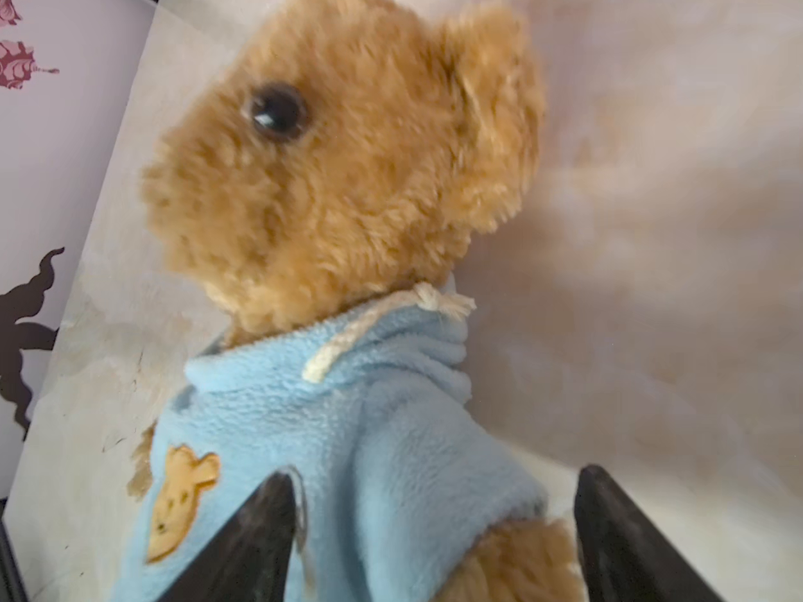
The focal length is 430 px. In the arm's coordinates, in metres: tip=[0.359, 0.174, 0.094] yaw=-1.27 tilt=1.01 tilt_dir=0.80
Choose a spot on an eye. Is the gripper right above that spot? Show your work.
Eye: pixel (276, 108)
Going straight down, the gripper lands at: (565, 463)
Error right in the picture: about -0.037 m
Error up in the picture: about 0.096 m
Picture right, in the arm's axes = (cos(yaw), sin(yaw)) = (cos(-1.27), sin(-1.27)) = (0.296, -0.955)
Picture up, in the arm's axes = (-sin(yaw), cos(yaw)) = (0.955, 0.296)
Move = error right * picture right + error up * picture up = -0.037 * (0.296, -0.955) + 0.096 * (0.955, 0.296) = (0.081, 0.064) m
New position = tip + move = (0.359, 0.174) + (0.081, 0.064) = (0.440, 0.238) m
Distance to move = sqrt(0.081^2 + 0.064^2) = 0.103 m
Lined up (within 0.02 m)? 0.103 >= 0.02, so no
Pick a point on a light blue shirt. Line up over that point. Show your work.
Light blue shirt: pixel (370, 445)
Going straight down, the gripper lands at: (565, 463)
Error right in the picture: about -0.023 m
Error up in the picture: about 0.008 m
Picture right, in the arm's axes = (cos(yaw), sin(yaw)) = (cos(-1.27), sin(-1.27)) = (0.296, -0.955)
Picture up, in the arm's axes = (-sin(yaw), cos(yaw)) = (0.955, 0.296)
Move = error right * picture right + error up * picture up = -0.023 * (0.296, -0.955) + 0.008 * (0.955, 0.296) = (0.001, 0.024) m
New position = tip + move = (0.359, 0.174) + (0.001, 0.024) = (0.360, 0.198) m
Distance to move = sqrt(0.001^2 + 0.024^2) = 0.024 m
Already lined up (within 0.02 m)? 0.024 >= 0.02, so no
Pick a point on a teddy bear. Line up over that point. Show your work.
Teddy bear: pixel (328, 180)
Going straight down, the gripper lands at: (565, 463)
Error right in the picture: about -0.032 m
Error up in the picture: about 0.079 m
Picture right, in the arm's axes = (cos(yaw), sin(yaw)) = (cos(-1.27), sin(-1.27)) = (0.296, -0.955)
Picture up, in the arm's axes = (-sin(yaw), cos(yaw)) = (0.955, 0.296)
Move = error right * picture right + error up * picture up = -0.032 * (0.296, -0.955) + 0.079 * (0.955, 0.296) = (0.066, 0.054) m
New position = tip + move = (0.359, 0.174) + (0.066, 0.054) = (0.425, 0.228) m
Distance to move = sqrt(0.066^2 + 0.054^2) = 0.085 m
Already lined up (within 0.02 m)? 0.085 >= 0.02, so no
